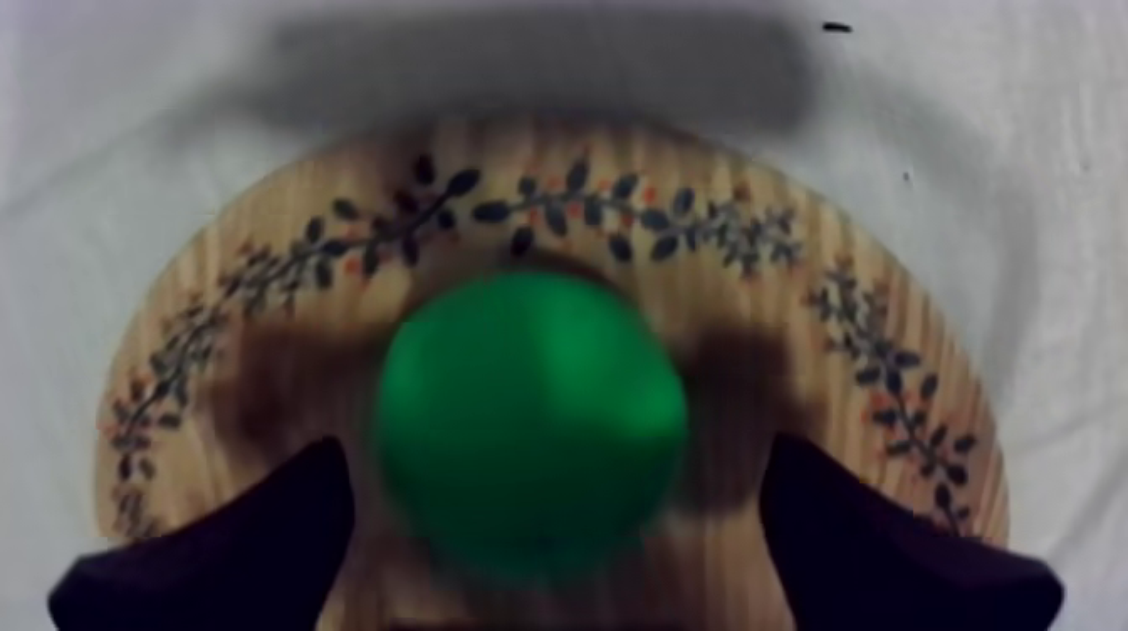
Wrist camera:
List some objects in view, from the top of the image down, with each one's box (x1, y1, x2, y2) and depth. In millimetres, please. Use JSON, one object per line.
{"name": "round wooden plate", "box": [96, 119, 1007, 629], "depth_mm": 160}
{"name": "green ball", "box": [368, 272, 688, 581], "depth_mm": 110}

